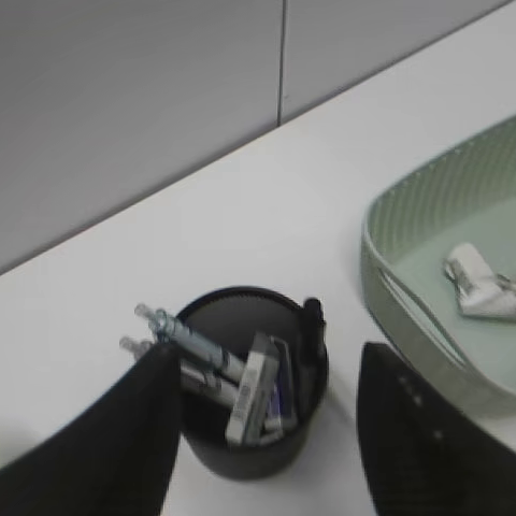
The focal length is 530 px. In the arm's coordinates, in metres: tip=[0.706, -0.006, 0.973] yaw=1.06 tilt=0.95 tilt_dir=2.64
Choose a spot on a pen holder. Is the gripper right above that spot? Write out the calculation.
Pen holder: pixel (244, 463)
Spot straight below the gripper: (266, 510)
Offset right in the image ≈ -0.011 m
Offset up in the image ≈ 0.011 m
Image right, in the arm's axes = (cos(yaw), sin(yaw)) = (cos(1.06), sin(1.06)) = (0.489, 0.872)
Image up, in the arm's axes = (-sin(yaw), cos(yaw)) = (-0.872, 0.489)
Move = offset right × image right + offset up × image up = -0.011 × (0.489, 0.872) + 0.011 × (-0.872, 0.489) = (-0.015, -0.004) m
Target = tip + move = (0.706, -0.006) + (-0.015, -0.004) = (0.691, -0.010) m
Length of the move = √((-0.015)² + (-0.004)²) = 0.016 m
Lined up (within 0.02 m)? 0.016 < 0.02, so yes
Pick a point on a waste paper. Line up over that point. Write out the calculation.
Waste paper: pixel (515, 291)
Spot straight below the gripper: (266, 510)
Offset right in the image ≈ 0.161 m
Offset up in the image ≈ 0.128 m
Image right, in the arm's axes = (cos(yaw), sin(yaw)) = (cos(1.06), sin(1.06)) = (0.489, 0.872)
Image up, in the arm's axes = (-sin(yaw), cos(yaw)) = (-0.872, 0.489)
Move = offset right × image right + offset up × image up = 0.161 × (0.489, 0.872) + 0.128 × (-0.872, 0.489) = (-0.033, 0.203) m
Target = tip + move = (0.706, -0.006) + (-0.033, 0.203) = (0.673, 0.197) m
Length of the move = √((-0.033)² + 0.203²) = 0.206 m
Lined up before moving (within 0.02 m)? 0.206 ≥ 0.02, so no
